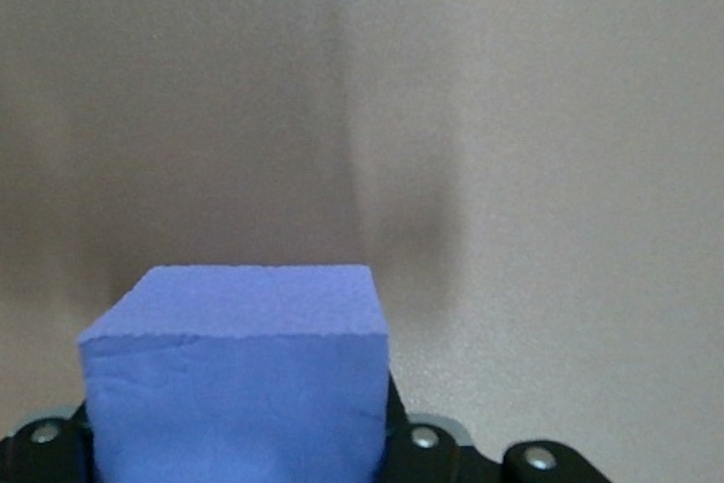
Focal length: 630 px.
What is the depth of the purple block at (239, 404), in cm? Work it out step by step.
True size ≈ 5.3 cm
Edge pixels: (87, 404), (385, 404)
Apparent size = 385 - 87 = 298 px
Distance from the camera = focal length * true size / apparent size = 630 * 5.3 / 298 = 11.2 cm
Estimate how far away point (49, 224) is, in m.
0.173
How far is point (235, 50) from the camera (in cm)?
16.7
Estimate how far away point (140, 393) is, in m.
0.110
